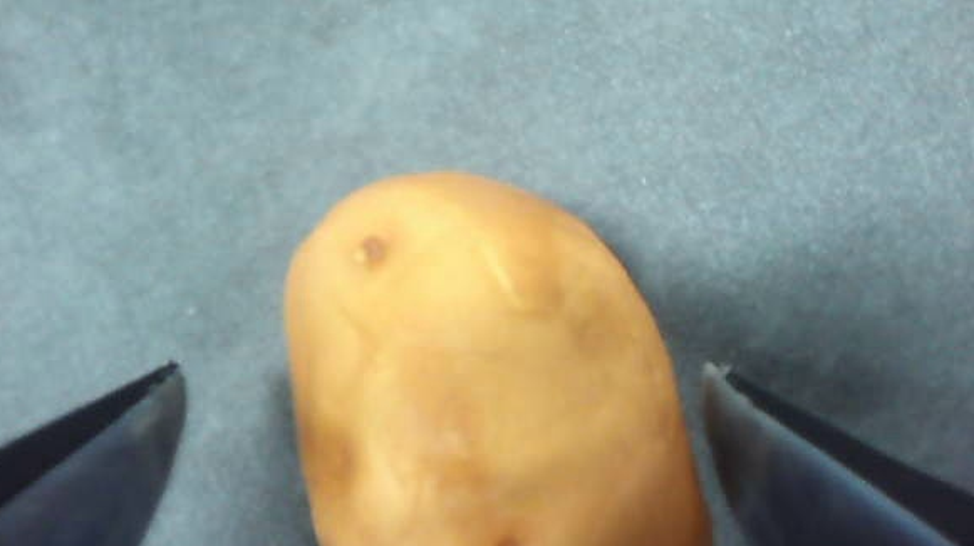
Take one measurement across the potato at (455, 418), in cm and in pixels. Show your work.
Real size ≈ 6.1 cm
Endpoints: (298, 437), (676, 392)
Size in pixels = √((676 - 298)² + (437 - 392)²) = 381 px
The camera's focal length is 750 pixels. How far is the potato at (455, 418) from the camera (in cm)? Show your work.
Depth = focal length × real size / size in pixels = 750 × 6.1 / 381 = 12.0 cm
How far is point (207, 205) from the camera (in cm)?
17.4
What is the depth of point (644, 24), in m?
0.183
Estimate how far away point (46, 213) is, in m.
0.174
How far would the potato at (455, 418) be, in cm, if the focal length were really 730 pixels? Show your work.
Depth = focal length × real size / size in pixels = 730 × 6.1 / 381 = 11.7 cm
